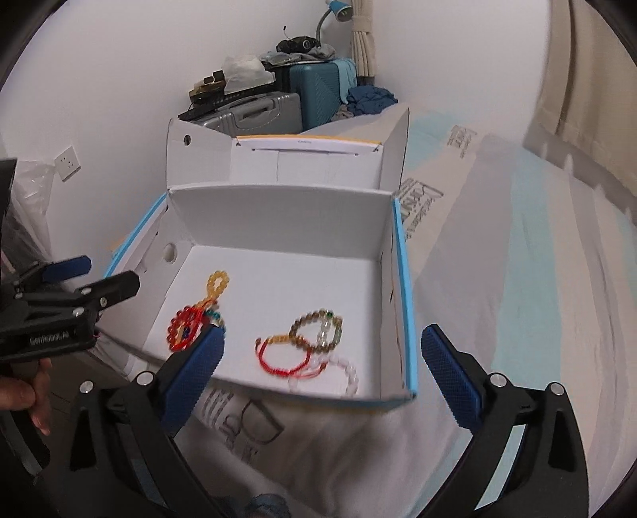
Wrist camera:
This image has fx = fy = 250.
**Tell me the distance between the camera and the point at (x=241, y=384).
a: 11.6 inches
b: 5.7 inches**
b

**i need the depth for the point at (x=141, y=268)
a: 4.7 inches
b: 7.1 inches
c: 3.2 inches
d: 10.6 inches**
d

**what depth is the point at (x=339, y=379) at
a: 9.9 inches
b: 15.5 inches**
a

